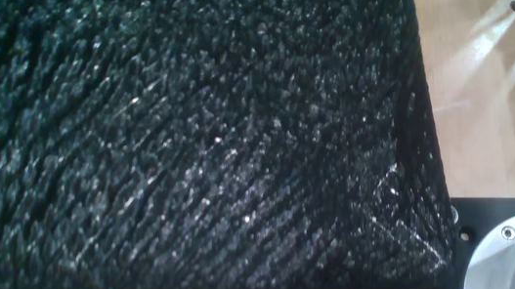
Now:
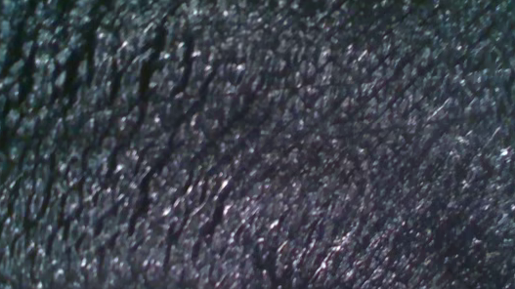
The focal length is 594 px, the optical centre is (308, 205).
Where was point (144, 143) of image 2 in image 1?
out of view
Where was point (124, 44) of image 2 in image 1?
out of view
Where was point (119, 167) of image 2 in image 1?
out of view
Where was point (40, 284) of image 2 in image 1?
out of view
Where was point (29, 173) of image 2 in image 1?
out of view
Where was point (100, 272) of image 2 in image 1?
out of view
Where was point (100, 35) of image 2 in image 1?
out of view
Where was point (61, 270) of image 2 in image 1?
out of view
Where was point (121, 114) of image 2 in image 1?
out of view
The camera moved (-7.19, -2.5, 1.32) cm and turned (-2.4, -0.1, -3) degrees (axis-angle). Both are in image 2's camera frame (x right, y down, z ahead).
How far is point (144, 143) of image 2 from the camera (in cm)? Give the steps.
In image 1: out of view, so can't triangulate
Depth by eye ≈ 24.8 cm
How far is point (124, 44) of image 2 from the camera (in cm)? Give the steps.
In image 1: out of view, so can't triangulate
Depth by eye ≈ 26.6 cm
